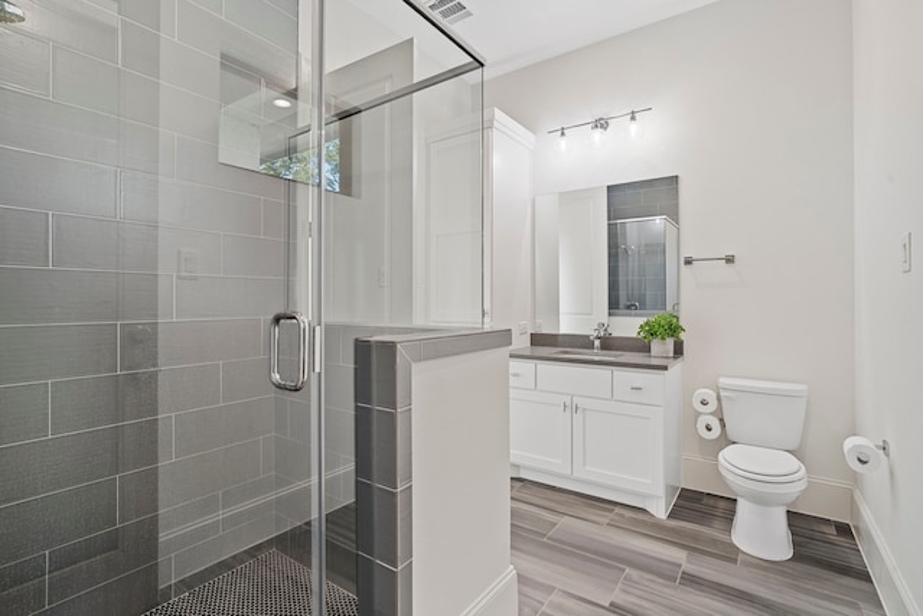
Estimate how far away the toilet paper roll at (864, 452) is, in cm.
174.1
